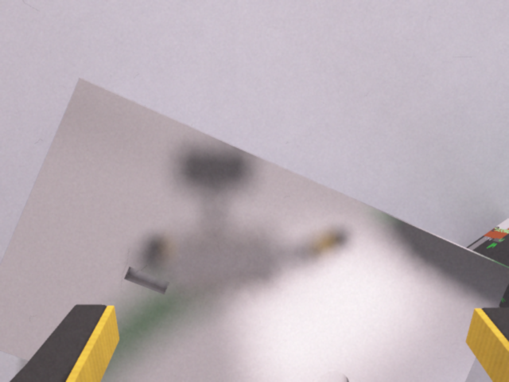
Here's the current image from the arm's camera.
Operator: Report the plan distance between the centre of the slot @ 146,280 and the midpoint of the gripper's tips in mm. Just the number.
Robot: 45
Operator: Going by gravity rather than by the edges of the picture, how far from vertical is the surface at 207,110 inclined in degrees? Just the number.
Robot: 90
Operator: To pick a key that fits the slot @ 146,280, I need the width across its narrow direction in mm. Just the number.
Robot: 5
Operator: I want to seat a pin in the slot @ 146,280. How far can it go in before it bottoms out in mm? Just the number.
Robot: 6
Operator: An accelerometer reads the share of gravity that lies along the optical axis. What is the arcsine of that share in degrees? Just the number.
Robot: 83
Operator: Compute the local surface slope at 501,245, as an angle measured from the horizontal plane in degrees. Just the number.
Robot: 90
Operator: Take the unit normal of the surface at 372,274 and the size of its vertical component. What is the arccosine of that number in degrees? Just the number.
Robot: 0
